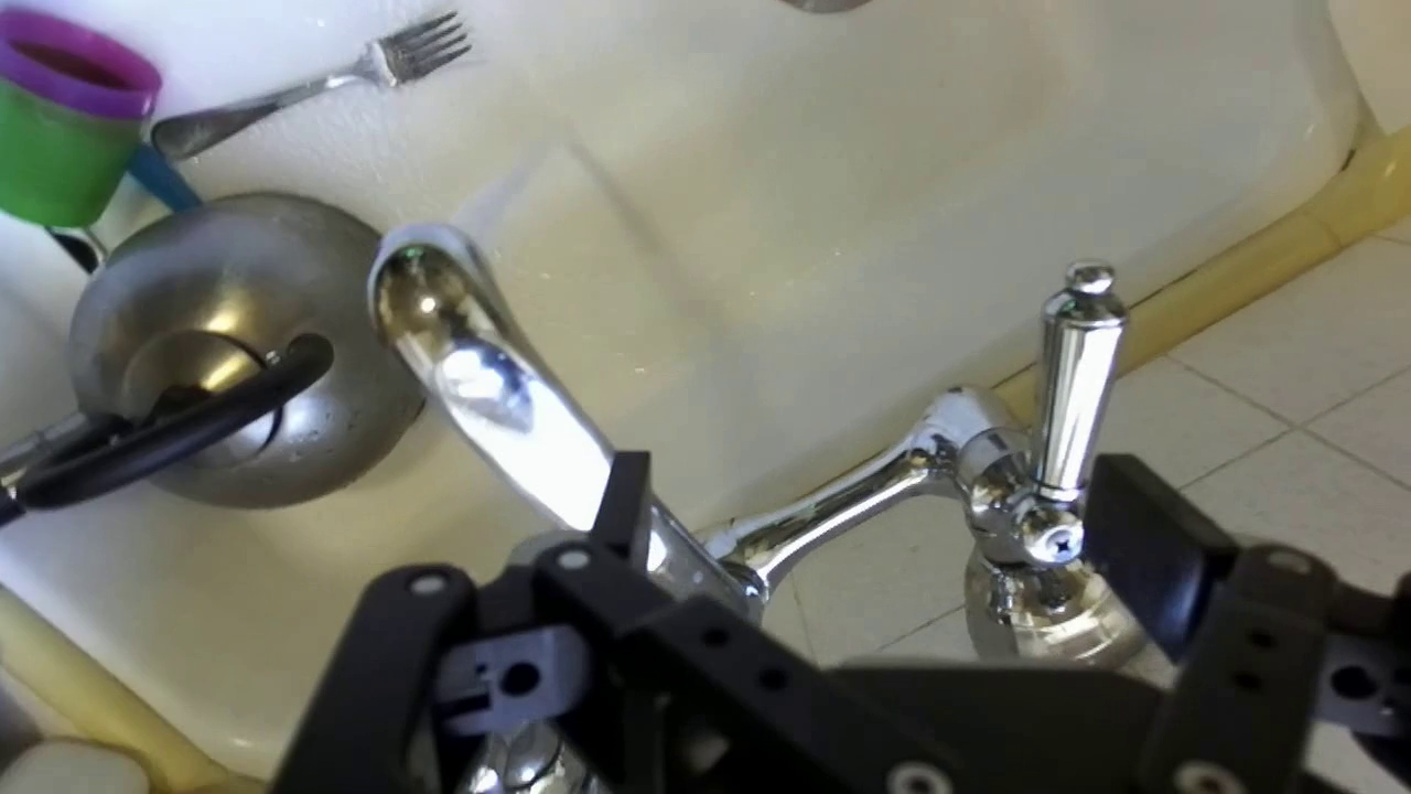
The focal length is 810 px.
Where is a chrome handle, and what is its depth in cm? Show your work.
Pixel: (1085, 312)
Endpoints: (1043, 496), (1097, 261)
Size in pixels = sqrt((1097 - 1043)^2 + (496 - 261)^2) = 241 px
True size ≈ 6.3 cm
Distance = focal length * true size / size in pixels = 810 * 6.3 / 241 = 21.2 cm
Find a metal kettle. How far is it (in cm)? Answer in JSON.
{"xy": [247, 395], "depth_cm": 35.5}
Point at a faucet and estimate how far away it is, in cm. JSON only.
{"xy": [1045, 613], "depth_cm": 29.4}
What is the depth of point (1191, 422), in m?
0.35
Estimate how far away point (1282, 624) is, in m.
0.10
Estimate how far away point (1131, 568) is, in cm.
14.1
